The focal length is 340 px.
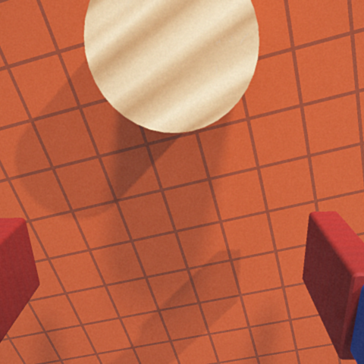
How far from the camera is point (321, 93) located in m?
0.109

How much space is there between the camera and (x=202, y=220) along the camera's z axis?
130mm

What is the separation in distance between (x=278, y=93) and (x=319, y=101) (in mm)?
14

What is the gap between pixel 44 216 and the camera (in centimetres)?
13.4

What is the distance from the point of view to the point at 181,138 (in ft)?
0.388

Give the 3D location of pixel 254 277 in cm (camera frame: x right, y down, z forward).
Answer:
(3.0, 3.9, 13.8)

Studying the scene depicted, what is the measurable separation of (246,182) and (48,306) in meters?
0.103

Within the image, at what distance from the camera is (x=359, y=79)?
4.19 inches

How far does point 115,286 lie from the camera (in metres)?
0.145

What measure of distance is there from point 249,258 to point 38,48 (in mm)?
107

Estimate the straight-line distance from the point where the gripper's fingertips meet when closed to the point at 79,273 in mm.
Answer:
57

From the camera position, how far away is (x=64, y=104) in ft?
0.384

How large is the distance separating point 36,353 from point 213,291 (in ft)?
0.298

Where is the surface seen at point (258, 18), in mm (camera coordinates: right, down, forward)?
(23, -50, 102)

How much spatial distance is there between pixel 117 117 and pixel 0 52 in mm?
42

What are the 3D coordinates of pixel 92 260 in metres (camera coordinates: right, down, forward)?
(-0.037, 0.032, 0.140)

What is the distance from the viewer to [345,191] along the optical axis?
12.1cm

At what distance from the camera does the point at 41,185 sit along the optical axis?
0.424ft
